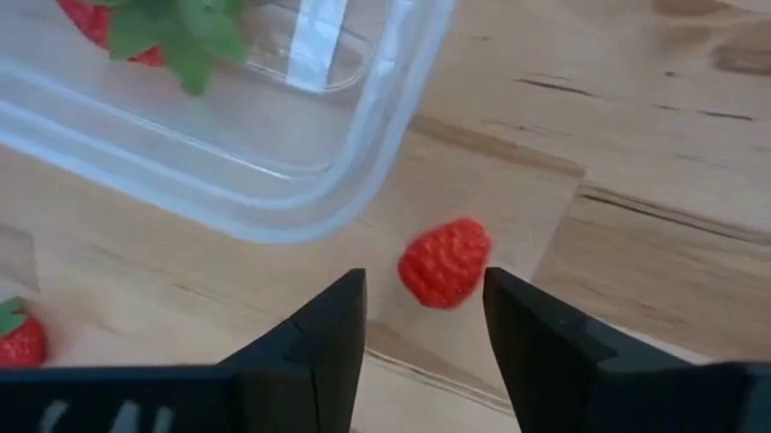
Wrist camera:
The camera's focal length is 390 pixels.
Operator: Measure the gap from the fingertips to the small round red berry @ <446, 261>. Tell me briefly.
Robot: The distance from the fingertips to the small round red berry @ <446, 261> is 15mm.
